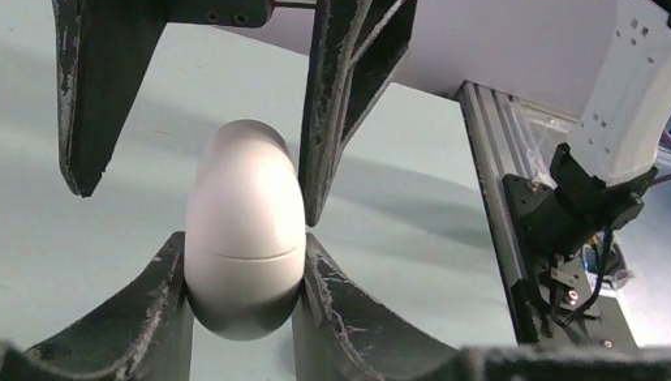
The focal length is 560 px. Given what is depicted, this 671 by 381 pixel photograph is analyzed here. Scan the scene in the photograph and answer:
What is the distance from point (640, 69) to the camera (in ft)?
1.588

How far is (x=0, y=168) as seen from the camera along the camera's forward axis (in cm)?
48.0

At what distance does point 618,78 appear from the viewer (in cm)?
50.7

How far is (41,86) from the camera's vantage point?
0.569 meters

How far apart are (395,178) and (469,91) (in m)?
0.281

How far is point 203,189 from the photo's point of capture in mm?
109

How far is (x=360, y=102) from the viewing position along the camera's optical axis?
165 mm

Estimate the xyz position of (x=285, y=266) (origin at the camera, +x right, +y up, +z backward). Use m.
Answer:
(-0.010, -0.014, -0.106)

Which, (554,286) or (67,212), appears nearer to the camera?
(67,212)

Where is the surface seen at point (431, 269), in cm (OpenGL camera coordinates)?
(9.7, -8.1, -60.4)

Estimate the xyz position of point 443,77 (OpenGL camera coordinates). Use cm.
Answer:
(16.6, 17.8, -90.8)

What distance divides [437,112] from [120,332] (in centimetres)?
77.4

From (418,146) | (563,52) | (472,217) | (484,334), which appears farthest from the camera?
(563,52)

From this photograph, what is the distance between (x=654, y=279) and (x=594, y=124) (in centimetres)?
27.6

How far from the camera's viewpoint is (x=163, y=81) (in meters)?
0.651

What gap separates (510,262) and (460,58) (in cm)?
36.5

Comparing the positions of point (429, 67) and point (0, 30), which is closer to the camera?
point (0, 30)

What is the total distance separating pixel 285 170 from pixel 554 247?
0.600 meters

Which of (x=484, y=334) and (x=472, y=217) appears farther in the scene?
(x=472, y=217)

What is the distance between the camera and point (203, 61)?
70.7cm

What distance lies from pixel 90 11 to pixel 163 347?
0.094 m

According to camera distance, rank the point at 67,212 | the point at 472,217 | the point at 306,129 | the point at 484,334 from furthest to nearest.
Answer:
1. the point at 472,217
2. the point at 484,334
3. the point at 67,212
4. the point at 306,129

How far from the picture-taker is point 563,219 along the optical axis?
2.107ft
